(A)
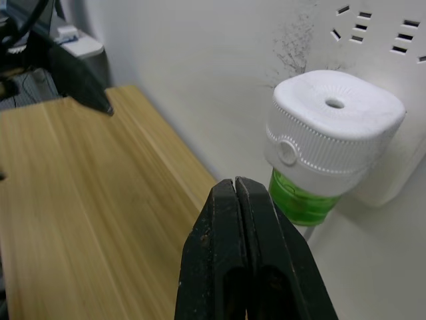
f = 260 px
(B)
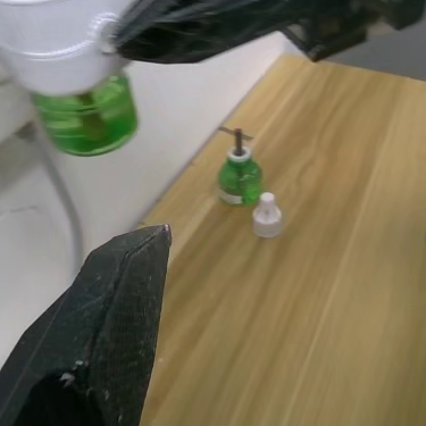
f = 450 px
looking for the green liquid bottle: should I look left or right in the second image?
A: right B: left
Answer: B
